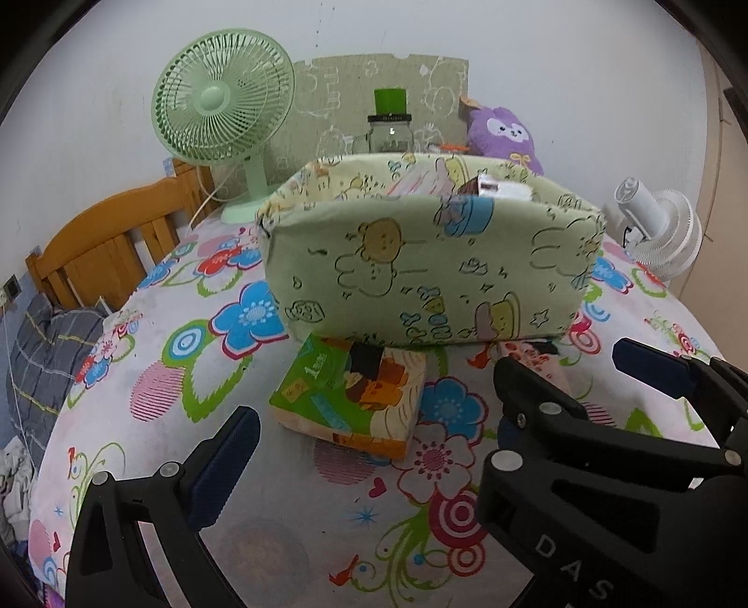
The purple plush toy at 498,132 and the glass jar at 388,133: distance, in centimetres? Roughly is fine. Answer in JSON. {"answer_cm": 21}
